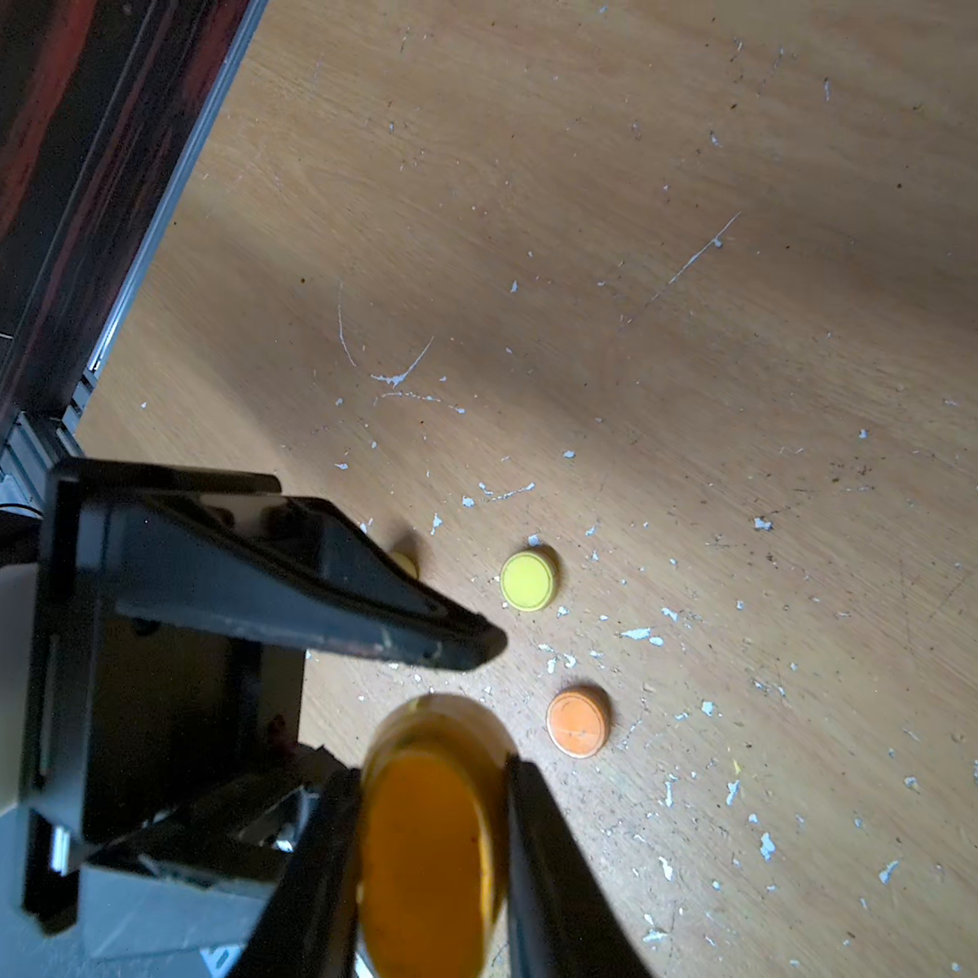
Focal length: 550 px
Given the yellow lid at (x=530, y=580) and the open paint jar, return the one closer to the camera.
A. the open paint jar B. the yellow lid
A
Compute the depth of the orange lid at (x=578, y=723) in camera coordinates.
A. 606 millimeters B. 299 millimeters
B
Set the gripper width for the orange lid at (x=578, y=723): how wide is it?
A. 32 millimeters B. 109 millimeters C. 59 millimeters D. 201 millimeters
A
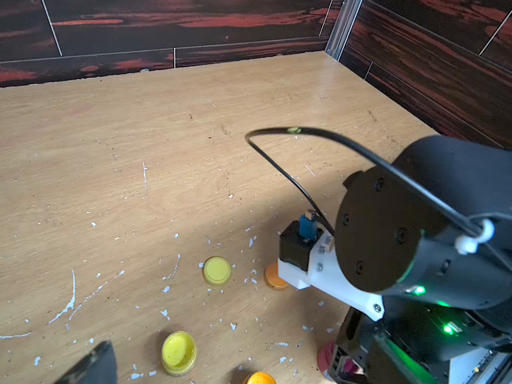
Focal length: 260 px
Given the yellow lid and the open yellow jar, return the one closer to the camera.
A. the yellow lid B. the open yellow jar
B
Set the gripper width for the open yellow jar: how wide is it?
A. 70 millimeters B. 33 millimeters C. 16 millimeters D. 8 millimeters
B
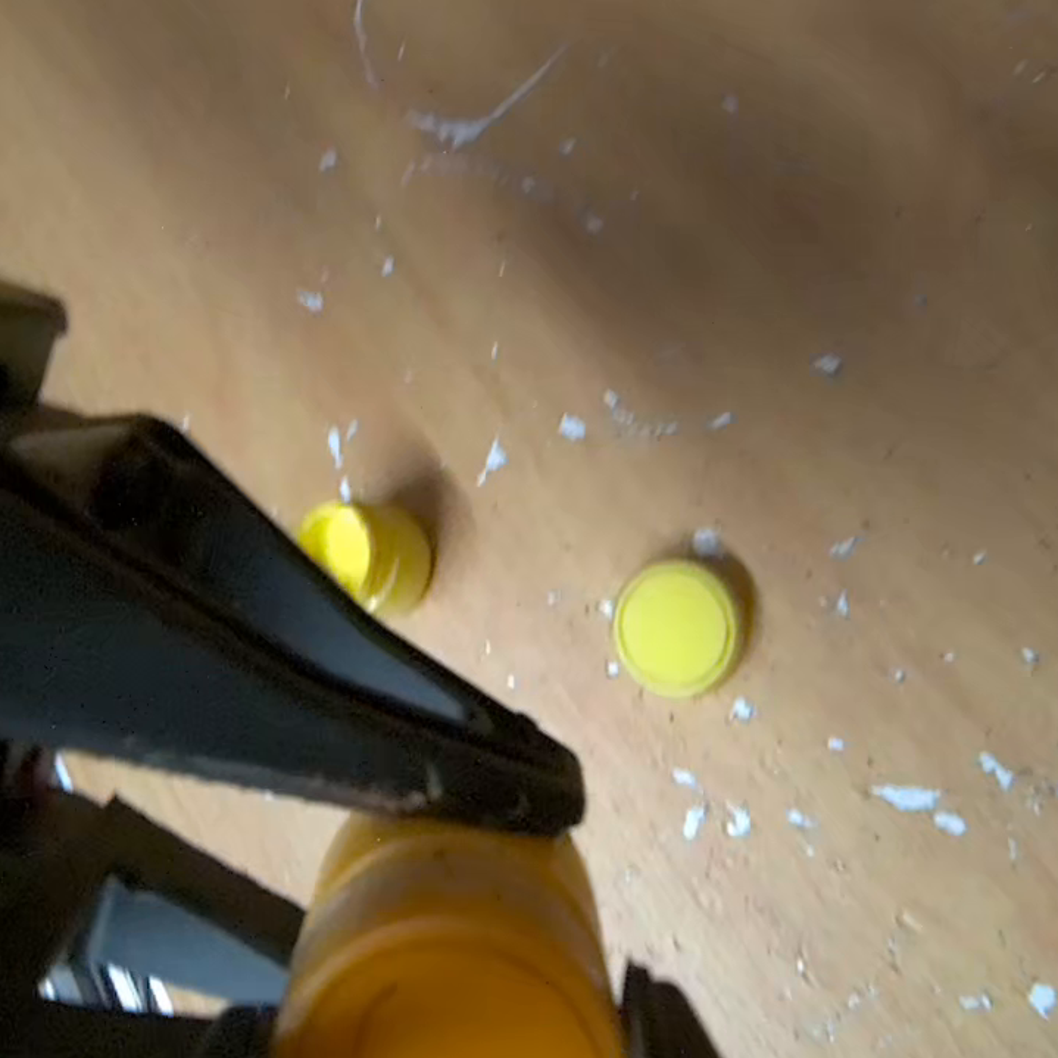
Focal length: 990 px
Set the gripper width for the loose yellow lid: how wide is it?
32 millimeters
